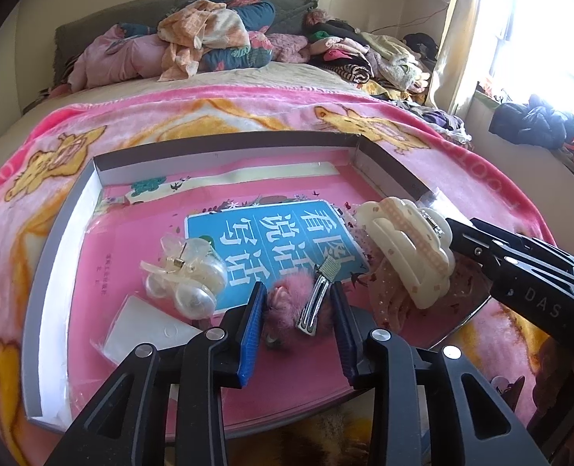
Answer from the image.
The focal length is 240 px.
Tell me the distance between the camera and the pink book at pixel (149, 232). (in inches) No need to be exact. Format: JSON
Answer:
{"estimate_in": 6}
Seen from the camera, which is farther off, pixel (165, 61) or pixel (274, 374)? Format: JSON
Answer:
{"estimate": "pixel (165, 61)"}
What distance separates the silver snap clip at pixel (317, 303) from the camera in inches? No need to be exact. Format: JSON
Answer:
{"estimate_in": 4}
